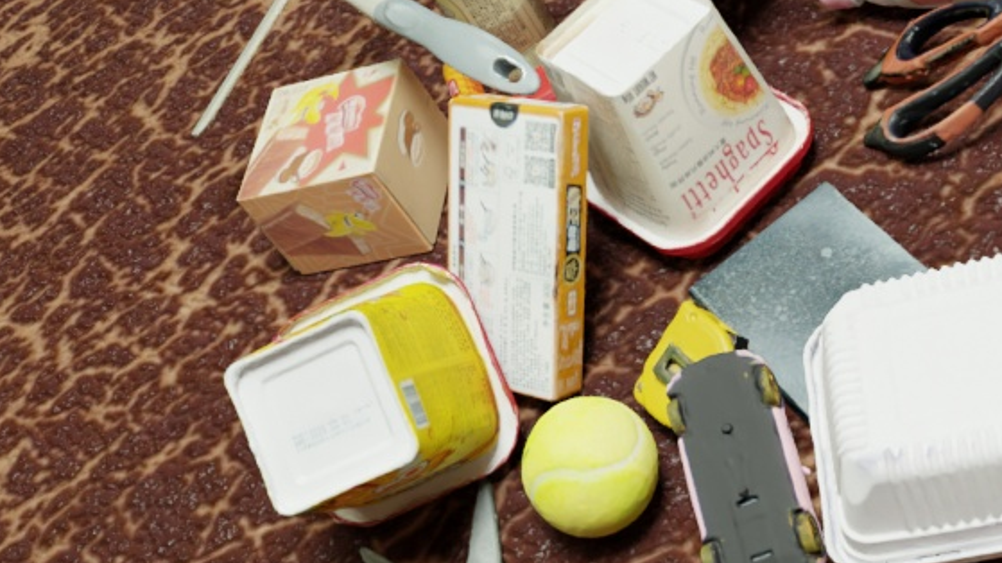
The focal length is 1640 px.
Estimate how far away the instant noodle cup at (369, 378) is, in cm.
80.6
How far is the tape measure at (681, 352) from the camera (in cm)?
81.1
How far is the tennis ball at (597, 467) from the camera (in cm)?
78.4
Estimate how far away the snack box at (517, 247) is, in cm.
86.1
